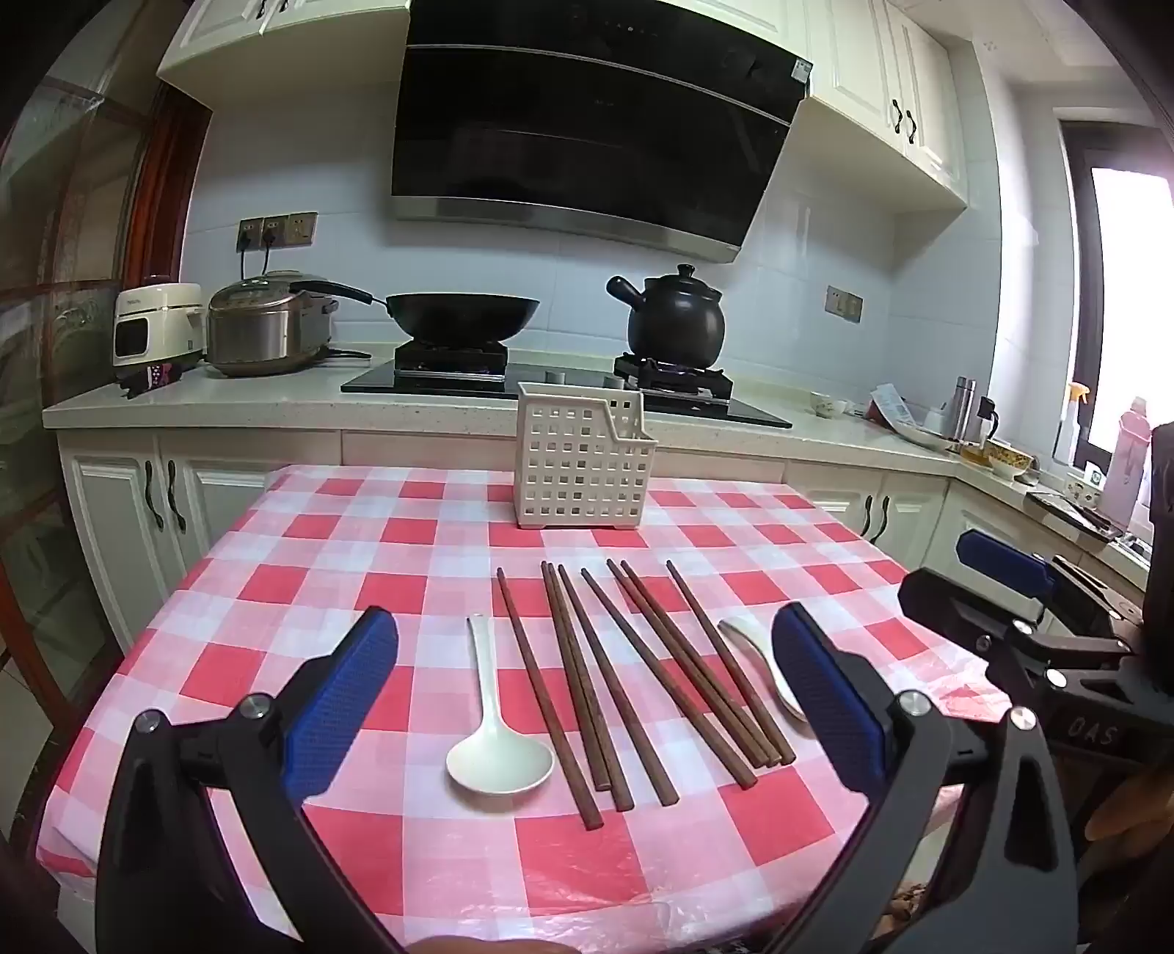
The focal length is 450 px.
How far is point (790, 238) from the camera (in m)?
1.172
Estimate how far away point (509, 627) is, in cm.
33.0
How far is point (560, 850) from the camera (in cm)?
16.4
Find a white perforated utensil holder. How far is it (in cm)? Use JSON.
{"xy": [585, 448], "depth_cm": 47.0}
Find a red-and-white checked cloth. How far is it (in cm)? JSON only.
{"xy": [332, 541], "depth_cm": 40.0}
